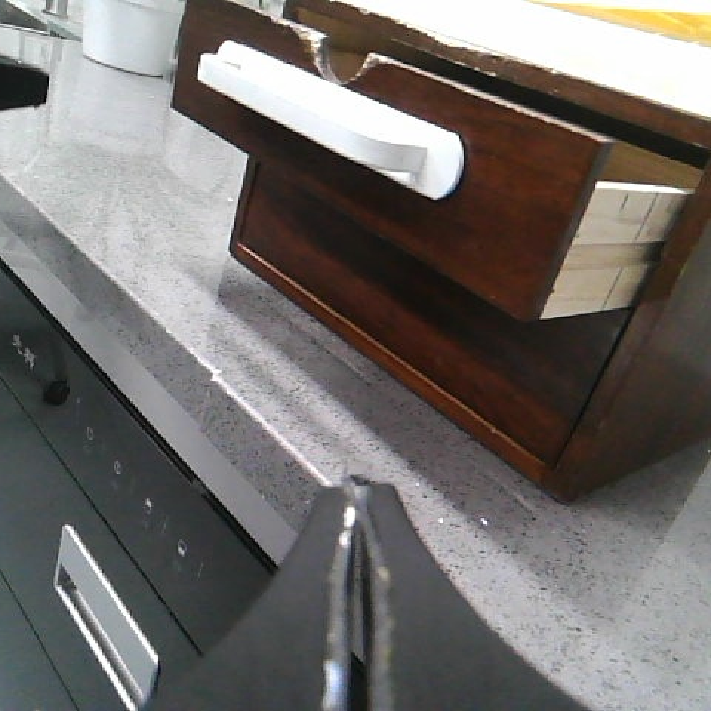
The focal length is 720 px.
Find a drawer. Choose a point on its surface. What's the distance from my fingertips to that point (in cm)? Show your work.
Where the fingertips would meet: pixel (365, 537), depth ≈ 11.7 cm
Drawer: pixel (557, 214), depth ≈ 29.3 cm
Forward = object depth - fingertip depth = 29.3 - 11.7 = 17.6 cm
Right of the fingertips ≈ 7.8 cm
Down from the fingertips ≈ -8.3 cm
Distance = √(forward² + right² + down²) = √(17.6² + 7.8² + (-8.3)²) = 21.0 cm
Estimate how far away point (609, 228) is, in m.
0.31
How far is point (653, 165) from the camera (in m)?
0.36
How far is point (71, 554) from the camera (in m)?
0.63
